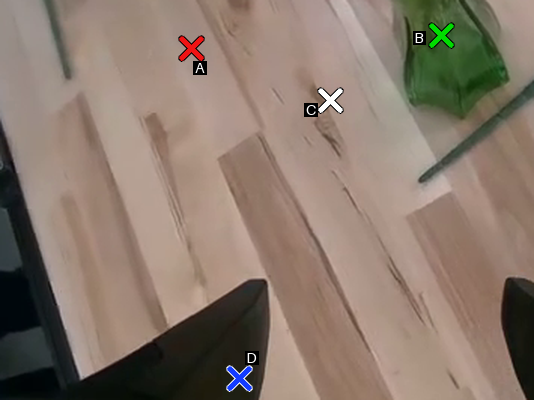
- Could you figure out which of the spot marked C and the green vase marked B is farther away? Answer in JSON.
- {"value": "spot marked C"}
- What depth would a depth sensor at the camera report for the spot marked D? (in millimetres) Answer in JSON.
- {"value_mm": 84}
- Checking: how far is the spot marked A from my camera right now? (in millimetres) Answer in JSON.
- {"value_mm": 382}
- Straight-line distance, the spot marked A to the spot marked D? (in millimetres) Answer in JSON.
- {"value_mm": 334}
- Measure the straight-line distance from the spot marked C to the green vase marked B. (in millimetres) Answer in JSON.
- {"value_mm": 99}
